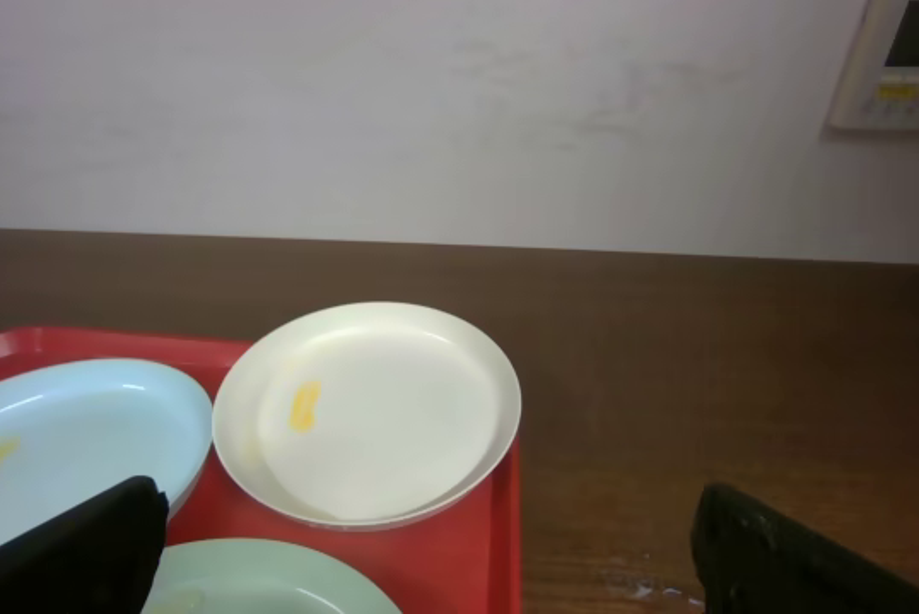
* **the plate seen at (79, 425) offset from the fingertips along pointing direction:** 22 centimetres
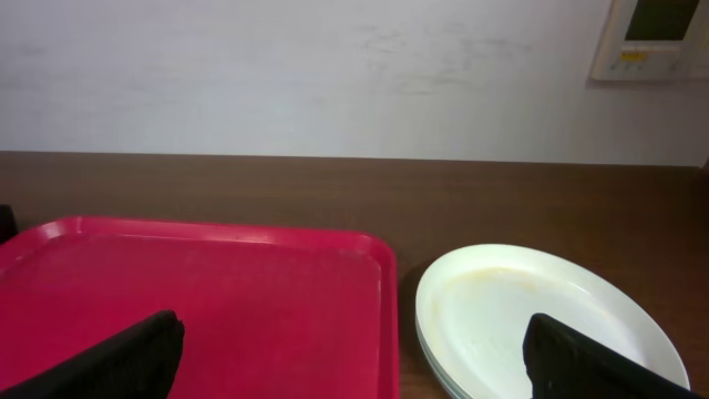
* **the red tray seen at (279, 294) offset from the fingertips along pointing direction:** 20 centimetres
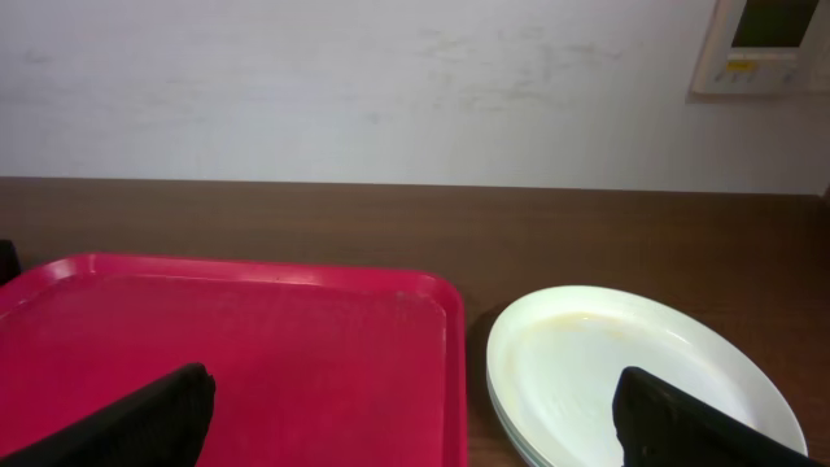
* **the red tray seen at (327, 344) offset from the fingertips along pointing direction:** 20 centimetres
